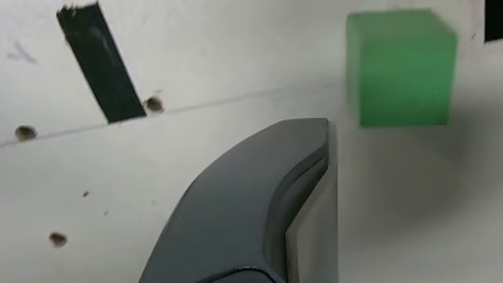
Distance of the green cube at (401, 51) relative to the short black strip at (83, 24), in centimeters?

13.8 centimeters

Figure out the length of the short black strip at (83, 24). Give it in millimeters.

54 millimeters

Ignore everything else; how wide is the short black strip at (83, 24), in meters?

0.019 meters

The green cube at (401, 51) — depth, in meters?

0.190 meters

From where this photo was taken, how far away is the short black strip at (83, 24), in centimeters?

21.0 centimeters

